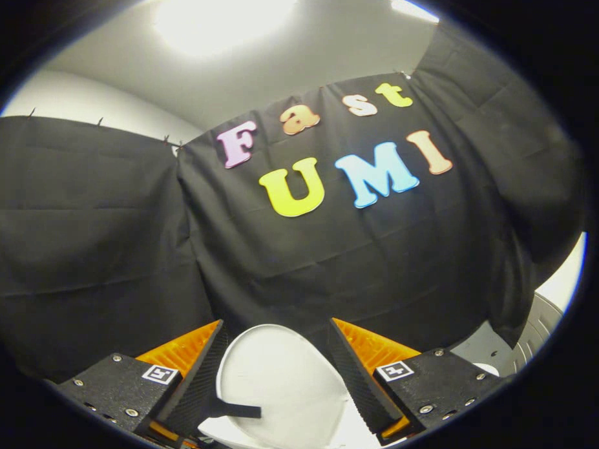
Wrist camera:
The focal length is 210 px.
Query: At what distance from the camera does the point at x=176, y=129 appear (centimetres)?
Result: 194.9 cm
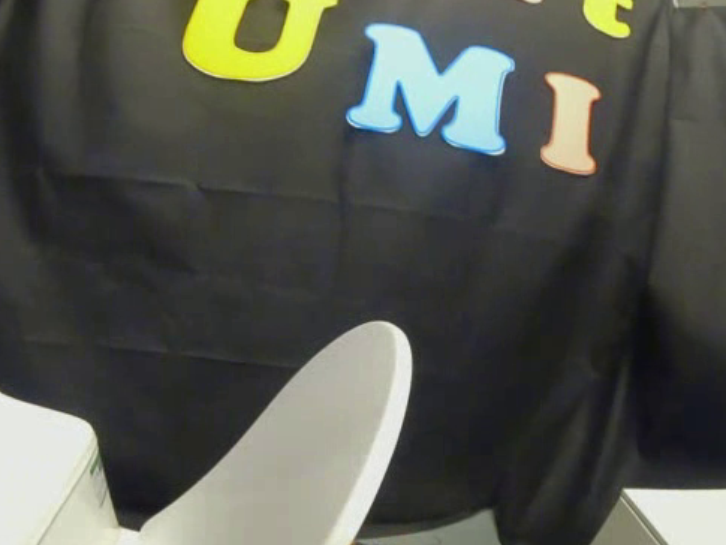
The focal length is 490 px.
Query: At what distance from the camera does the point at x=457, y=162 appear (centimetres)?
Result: 108.9 cm
